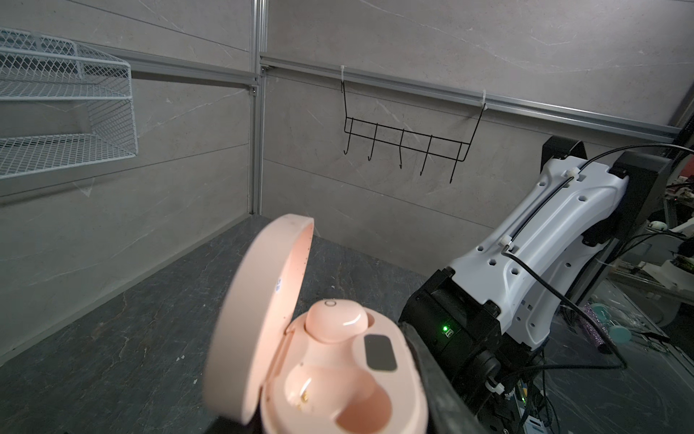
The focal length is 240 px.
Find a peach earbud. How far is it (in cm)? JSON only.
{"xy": [336, 318], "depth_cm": 8.0}
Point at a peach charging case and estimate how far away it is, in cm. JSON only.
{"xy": [343, 386], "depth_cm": 6.4}
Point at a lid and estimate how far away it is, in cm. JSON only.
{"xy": [254, 324], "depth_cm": 5.6}
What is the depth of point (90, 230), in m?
0.456
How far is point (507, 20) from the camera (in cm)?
54.7
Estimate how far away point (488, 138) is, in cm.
62.2
